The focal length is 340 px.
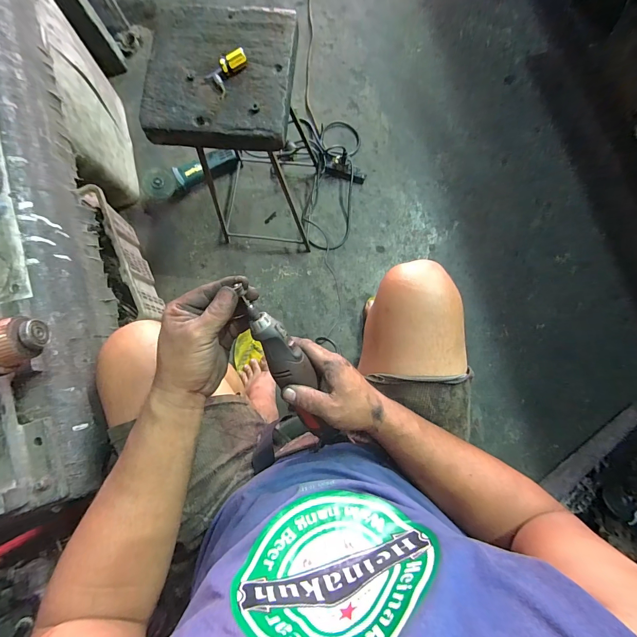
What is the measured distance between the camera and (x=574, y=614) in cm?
20.1

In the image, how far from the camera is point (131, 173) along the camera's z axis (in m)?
1.039

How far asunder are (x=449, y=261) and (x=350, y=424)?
2.594 ft

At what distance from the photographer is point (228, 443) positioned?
0.470 m

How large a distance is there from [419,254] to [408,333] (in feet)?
2.089

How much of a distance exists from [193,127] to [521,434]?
3.490 feet

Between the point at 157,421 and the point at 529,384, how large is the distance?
0.990 metres

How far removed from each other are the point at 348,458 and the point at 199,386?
203mm

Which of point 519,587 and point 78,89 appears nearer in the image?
point 519,587

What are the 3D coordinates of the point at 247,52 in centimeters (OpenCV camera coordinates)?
(-12.1, -45.1, 57.0)

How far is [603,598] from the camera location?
224 millimetres

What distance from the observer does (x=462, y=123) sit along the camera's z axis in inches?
42.19

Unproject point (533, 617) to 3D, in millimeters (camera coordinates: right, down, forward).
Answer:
(132, 183, 207)

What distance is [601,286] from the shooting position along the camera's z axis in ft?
3.372

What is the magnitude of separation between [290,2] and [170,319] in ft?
4.470

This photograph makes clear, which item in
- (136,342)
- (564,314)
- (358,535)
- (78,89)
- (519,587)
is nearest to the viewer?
(519,587)

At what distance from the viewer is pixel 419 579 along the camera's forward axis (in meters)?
0.241

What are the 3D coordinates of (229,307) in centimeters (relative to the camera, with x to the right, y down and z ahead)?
(-9.4, -1.2, 35.6)

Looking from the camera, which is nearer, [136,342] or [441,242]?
[136,342]

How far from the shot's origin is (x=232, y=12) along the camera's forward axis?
582 mm

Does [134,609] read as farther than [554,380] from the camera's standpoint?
No

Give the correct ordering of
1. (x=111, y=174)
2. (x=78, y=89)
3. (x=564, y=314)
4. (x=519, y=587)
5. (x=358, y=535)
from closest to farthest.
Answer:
(x=519, y=587) → (x=358, y=535) → (x=78, y=89) → (x=111, y=174) → (x=564, y=314)

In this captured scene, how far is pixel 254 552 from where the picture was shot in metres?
0.311
